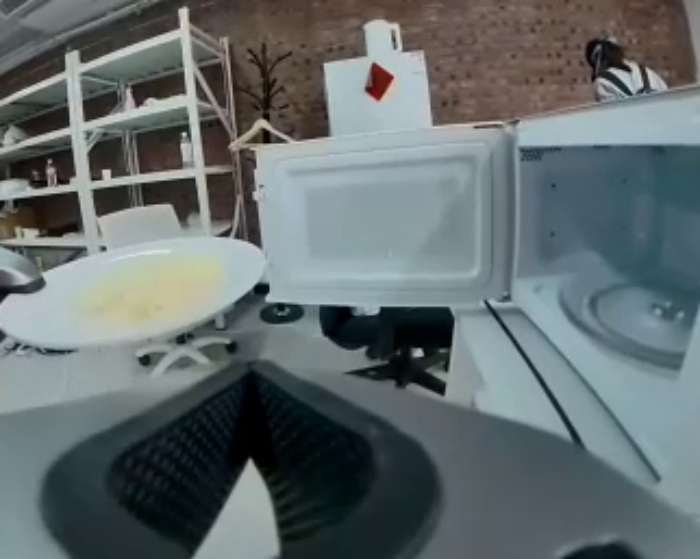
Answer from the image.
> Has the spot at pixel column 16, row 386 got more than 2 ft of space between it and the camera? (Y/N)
Y
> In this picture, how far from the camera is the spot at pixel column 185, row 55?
4 ft
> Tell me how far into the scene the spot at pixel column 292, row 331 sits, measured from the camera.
6 ft
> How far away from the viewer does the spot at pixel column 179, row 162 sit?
7 ft
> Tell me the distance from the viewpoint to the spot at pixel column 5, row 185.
6 ft
